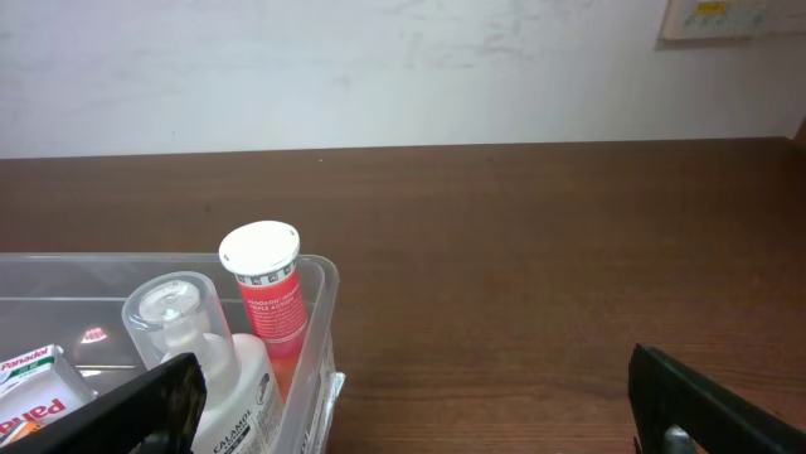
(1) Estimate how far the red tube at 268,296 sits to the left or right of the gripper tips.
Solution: Left by 5.7 centimetres
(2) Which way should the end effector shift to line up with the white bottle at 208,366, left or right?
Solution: Left
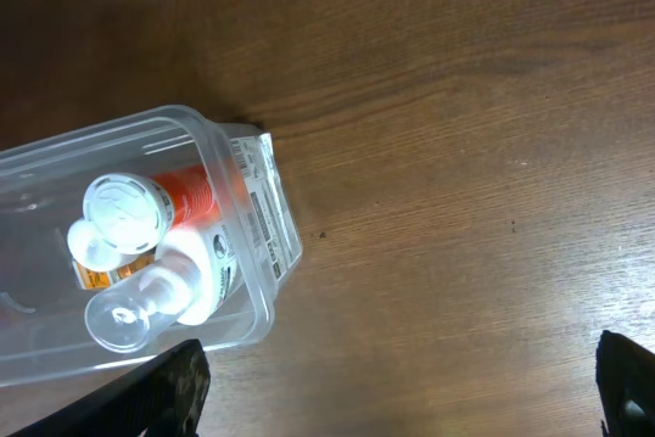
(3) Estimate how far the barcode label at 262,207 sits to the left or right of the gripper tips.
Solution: Left by 7.7 centimetres
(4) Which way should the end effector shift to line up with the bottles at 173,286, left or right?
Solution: Left
